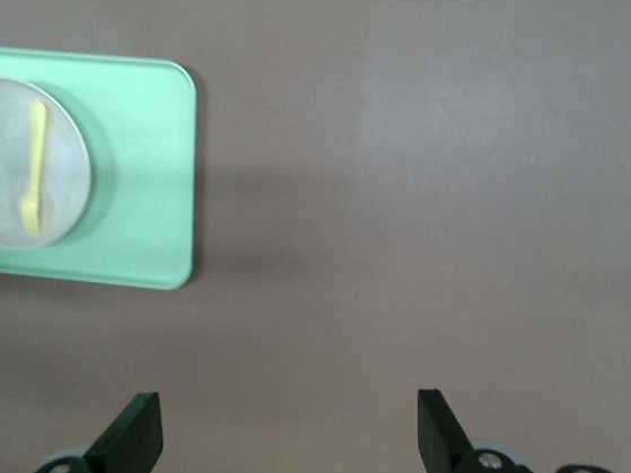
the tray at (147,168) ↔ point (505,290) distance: 44.9 cm
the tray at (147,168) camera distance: 51.7 cm
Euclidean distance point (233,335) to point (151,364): 12.0 cm
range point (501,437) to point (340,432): 20.9 cm
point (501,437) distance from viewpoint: 55.7 cm
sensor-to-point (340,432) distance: 57.4 cm
